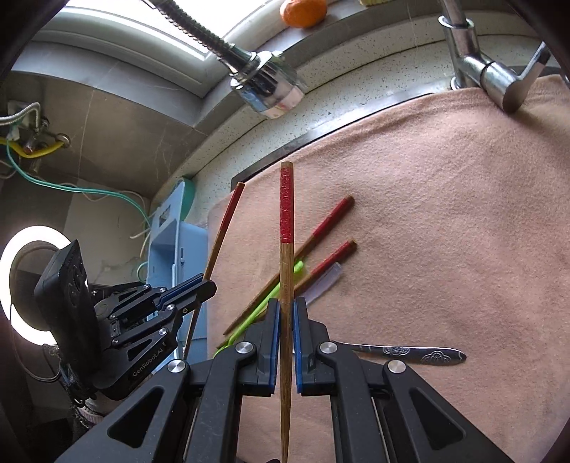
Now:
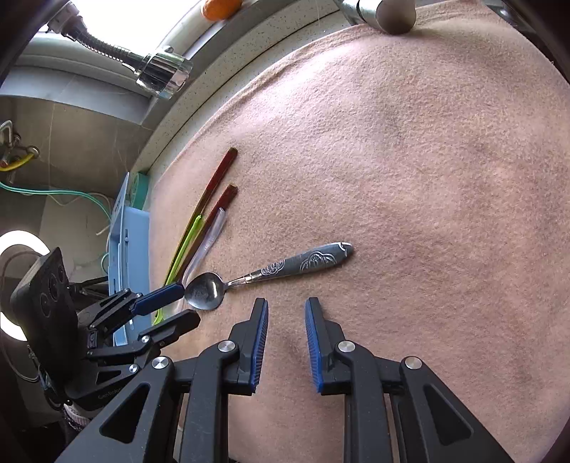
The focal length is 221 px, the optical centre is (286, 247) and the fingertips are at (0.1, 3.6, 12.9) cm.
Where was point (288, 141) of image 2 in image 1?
[423, 212]
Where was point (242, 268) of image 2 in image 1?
[360, 328]
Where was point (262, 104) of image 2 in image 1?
[383, 152]
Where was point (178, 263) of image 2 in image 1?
[264, 305]
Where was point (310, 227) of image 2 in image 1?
[441, 305]
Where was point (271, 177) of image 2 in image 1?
[404, 246]
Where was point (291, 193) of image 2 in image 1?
[426, 269]
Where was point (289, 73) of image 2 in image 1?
[412, 125]
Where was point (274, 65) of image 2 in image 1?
[394, 108]
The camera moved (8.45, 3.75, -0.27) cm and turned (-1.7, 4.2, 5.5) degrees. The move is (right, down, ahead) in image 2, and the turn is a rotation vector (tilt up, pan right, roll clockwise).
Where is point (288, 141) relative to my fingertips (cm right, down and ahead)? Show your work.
Same point in image 1: (423, 212)
Lens distortion: too large to triangulate
Depth: about 14.5 cm
Right of the camera: about 0.1 cm
Down from the camera: about -7.6 cm
Offset = (right, down, depth) - fingertips = (0.1, -7.6, 14.5) - (0.1, 3.6, 12.9) = (0.0, -11.2, 1.6) cm
If I closed now, would that point be between the fingertips? no
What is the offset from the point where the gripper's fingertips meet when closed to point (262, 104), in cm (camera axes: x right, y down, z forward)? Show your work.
Same point in image 1: (383, 152)
Lens distortion: too large to triangulate
Depth: about 17.0 cm
Right of the camera: about -2.2 cm
Down from the camera: about -13.1 cm
Offset = (right, down, depth) - fingertips = (-2.2, -13.1, 17.0) - (0.1, 3.6, 12.9) = (-2.3, -16.7, 4.1) cm
If I closed now, would that point be between the fingertips? no
